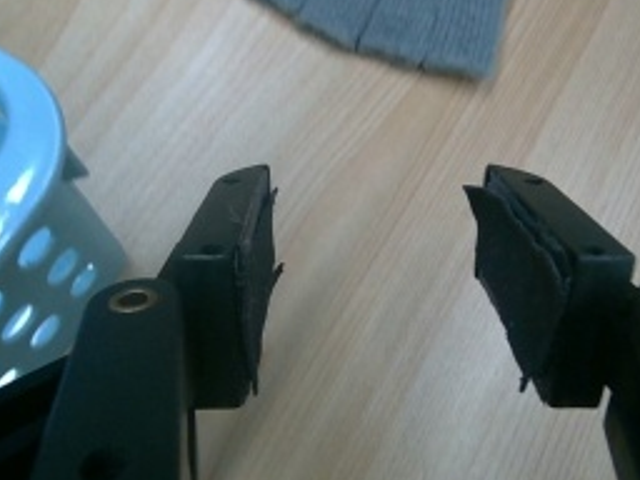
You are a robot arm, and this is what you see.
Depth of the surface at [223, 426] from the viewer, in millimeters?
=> ~154 mm
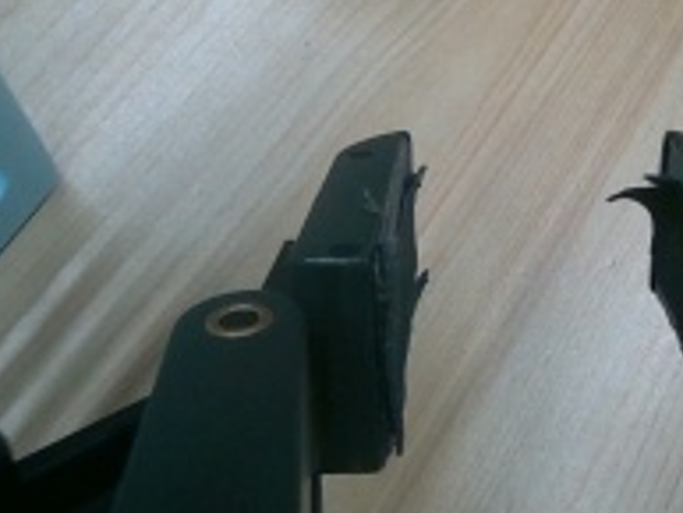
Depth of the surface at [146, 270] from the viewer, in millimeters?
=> ~155 mm
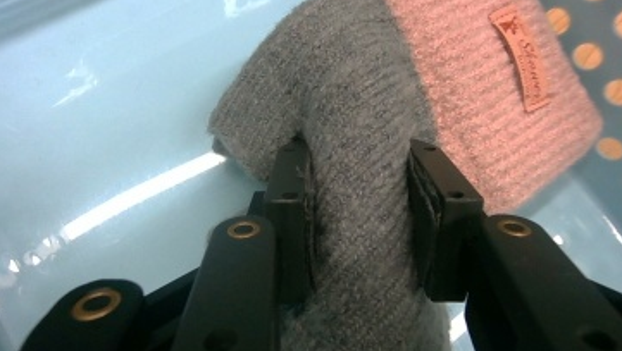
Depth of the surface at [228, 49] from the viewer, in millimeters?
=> ~153 mm
